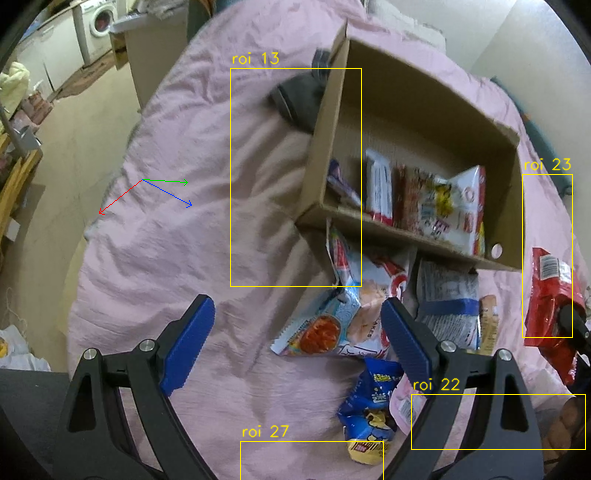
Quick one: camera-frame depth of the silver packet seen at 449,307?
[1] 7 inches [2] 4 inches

1

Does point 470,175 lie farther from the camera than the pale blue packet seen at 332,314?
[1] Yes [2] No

1

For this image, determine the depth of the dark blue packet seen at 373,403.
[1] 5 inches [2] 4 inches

1

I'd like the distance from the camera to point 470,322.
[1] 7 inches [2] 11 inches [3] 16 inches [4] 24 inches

1

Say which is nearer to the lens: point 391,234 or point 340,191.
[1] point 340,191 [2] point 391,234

2

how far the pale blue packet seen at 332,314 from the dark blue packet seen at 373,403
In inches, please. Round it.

4 inches.

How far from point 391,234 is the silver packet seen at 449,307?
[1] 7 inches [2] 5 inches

2

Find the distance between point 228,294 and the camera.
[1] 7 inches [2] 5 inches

1

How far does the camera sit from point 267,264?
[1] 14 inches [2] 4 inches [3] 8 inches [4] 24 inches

3

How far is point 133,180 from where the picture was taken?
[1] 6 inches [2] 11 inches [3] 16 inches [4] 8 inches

4

